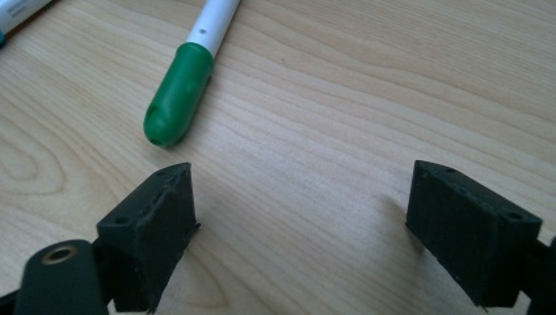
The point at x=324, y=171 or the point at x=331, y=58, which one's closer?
point at x=324, y=171
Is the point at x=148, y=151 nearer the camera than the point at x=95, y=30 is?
Yes.
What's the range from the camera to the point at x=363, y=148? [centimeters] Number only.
11.9
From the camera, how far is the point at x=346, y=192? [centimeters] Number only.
11.0
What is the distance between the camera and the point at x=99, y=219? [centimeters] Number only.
10.4
